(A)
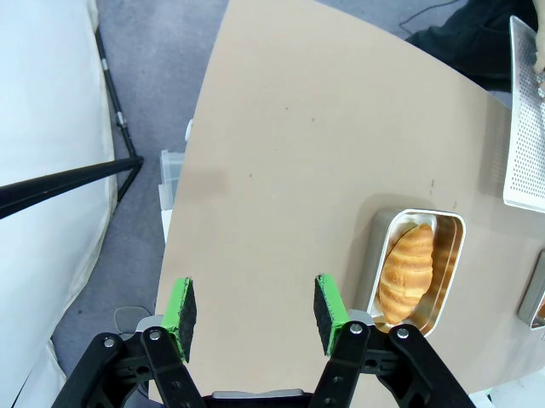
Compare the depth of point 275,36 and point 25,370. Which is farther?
Point 25,370
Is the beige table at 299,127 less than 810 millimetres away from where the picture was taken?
Yep
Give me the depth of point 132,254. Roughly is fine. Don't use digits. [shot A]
One thousand three hundred seventy-seven millimetres
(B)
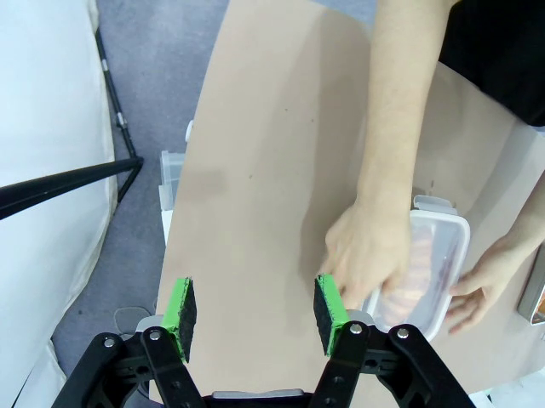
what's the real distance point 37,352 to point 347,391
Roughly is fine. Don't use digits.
One thousand three hundred ninety millimetres
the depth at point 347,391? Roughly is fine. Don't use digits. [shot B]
Seventy-five millimetres
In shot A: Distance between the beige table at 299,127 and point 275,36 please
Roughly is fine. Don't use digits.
One hundred fifteen millimetres
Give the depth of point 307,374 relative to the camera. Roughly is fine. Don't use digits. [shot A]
Four hundred eighteen millimetres
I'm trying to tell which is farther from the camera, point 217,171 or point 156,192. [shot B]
Point 156,192
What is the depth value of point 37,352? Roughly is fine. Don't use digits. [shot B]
Nine hundred twenty-six millimetres
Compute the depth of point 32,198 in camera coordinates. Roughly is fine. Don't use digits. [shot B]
Three hundred fifty-five millimetres
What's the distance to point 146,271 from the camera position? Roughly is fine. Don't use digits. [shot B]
One thousand four hundred one millimetres
